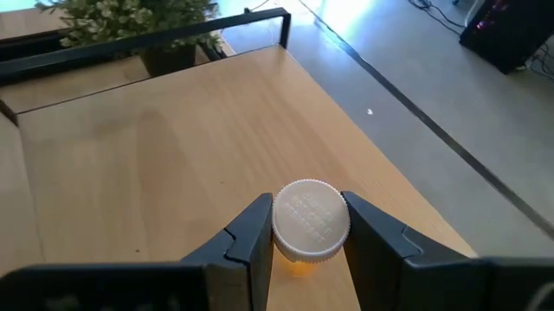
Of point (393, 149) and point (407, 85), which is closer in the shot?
point (393, 149)

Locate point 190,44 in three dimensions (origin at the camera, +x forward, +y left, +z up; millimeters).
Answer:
(320, 105, 128)

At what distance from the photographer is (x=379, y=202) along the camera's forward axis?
17.1 cm

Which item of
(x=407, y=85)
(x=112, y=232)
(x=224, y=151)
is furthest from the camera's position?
(x=407, y=85)

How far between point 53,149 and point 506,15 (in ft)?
8.46

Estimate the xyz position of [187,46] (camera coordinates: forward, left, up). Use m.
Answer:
(0.319, 0.109, 0.125)

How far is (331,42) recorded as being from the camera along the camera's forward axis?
193.3cm

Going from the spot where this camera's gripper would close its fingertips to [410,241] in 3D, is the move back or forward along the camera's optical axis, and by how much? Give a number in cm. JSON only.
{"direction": "back", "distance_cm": 4.1}

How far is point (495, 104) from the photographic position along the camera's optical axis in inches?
70.43

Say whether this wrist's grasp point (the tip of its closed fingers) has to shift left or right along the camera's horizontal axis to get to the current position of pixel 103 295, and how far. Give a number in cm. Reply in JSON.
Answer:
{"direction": "left", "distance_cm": 3.3}

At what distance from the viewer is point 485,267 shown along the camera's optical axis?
4.0 centimetres

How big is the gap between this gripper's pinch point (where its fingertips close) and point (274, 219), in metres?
0.02

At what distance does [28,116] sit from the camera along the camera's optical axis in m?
0.17

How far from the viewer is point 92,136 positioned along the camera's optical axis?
0.17 metres

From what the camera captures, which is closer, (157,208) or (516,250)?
(157,208)

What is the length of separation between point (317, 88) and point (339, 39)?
193.4 centimetres

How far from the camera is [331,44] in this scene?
6.303 ft

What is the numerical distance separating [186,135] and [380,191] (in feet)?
0.42

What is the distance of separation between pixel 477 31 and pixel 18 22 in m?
2.57

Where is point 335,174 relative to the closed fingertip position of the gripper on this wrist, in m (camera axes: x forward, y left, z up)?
(0.069, -0.023, 0.007)

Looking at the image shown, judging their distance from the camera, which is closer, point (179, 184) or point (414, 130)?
point (179, 184)

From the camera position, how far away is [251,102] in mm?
203

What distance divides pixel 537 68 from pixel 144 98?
2846mm

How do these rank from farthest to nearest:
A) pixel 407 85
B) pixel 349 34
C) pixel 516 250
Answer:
pixel 349 34 > pixel 407 85 > pixel 516 250

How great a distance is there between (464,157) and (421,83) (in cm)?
57.7

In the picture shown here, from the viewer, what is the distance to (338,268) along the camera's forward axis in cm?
14.6

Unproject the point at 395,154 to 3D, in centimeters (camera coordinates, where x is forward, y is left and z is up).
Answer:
(143.3, -57.5, 0.7)
